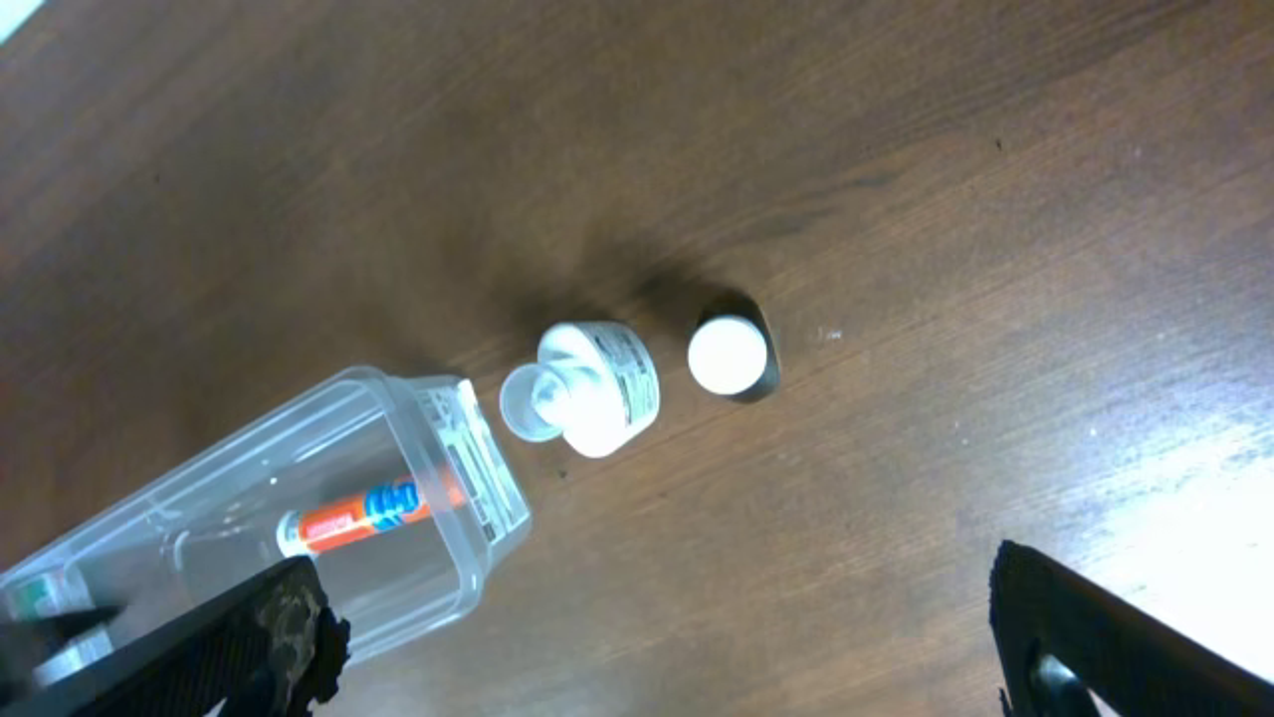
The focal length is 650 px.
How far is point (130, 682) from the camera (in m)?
0.062
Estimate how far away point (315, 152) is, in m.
0.424
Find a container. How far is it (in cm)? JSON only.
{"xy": [241, 494], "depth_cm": 45.7}
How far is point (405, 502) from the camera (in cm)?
38.3
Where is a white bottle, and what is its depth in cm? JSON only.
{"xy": [582, 397], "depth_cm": 27.2}
